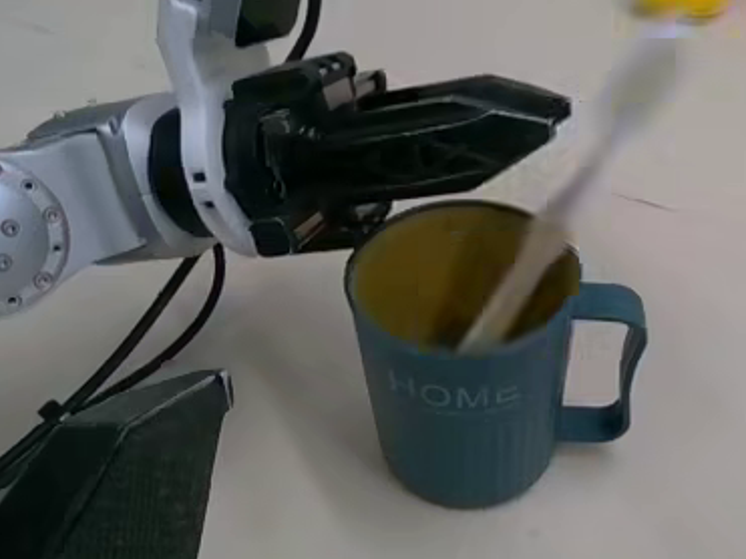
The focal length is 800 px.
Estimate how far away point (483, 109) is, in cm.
23.1
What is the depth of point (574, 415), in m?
0.300
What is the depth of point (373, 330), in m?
0.238
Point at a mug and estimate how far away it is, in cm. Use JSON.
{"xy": [471, 427], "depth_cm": 25.3}
